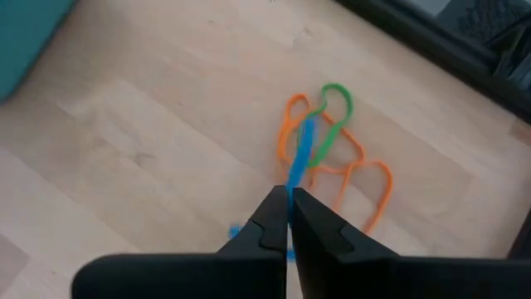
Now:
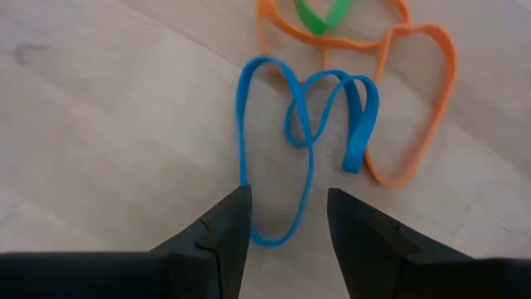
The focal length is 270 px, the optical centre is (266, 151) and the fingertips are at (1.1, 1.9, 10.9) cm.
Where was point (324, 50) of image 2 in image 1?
[313, 172]
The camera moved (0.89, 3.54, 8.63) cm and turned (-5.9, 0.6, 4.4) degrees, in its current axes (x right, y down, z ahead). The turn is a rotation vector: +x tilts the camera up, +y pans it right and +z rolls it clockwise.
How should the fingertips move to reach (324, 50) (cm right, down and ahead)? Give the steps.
In image 1: (313, 172)
Lens distortion: small
Corrected for the turn = (313, 172) rotated by (5.9, -0.6, -4.4) degrees = (310, 141)
Parallax in y = 141 − 50 = 91 px
Pixels from centre = 141 − 151 = -10 px
Depth = (focal length × move down − pixels from centre × move ahead) / parallax = (270 × 3.54 − (-10) × 8.63) / 91 = (955.8 − (-86.3)) / 91 = 1042.1 / 91 = 11.5 cm
Right of the camera = (x − centre x) × depth / focal length = (324 − 266) × 11.5 / 270 = 2.5 cm
Down from the camera = (y − centre y) × depth / focal length = (50 − 151) × 11.5 / 270 = -4.3 cm
Offset = (right, down, depth) − fingertips = (2.5, -4.3, 11.5) − (1.1, 1.9, 10.9) = (1.4, -6.2, 0.6) cm
Between the fingers? no
